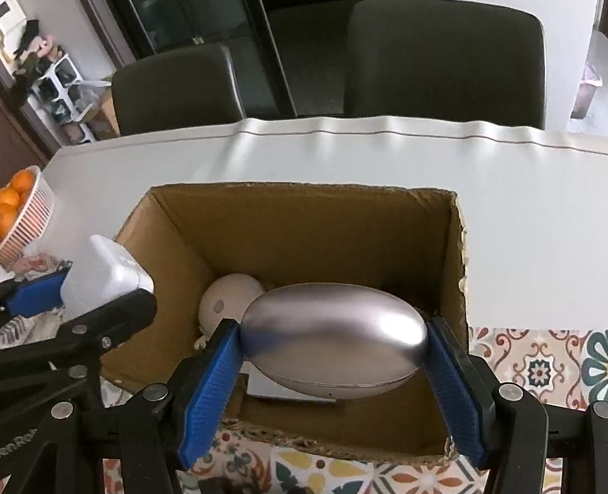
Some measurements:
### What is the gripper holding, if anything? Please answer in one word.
Case

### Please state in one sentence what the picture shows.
A gripper with blue pads holds a shiny, silver, egg-shaped case above an open cardboard box on a table, with dark chairs behind it and a basket of orange fruit to the left.

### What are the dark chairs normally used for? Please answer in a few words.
Sitting on

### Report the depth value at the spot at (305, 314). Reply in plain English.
I'd estimate 10.3 centimeters.

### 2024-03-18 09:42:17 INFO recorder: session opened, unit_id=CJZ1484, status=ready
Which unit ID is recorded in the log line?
The recorded unit ID is CJZ1484.

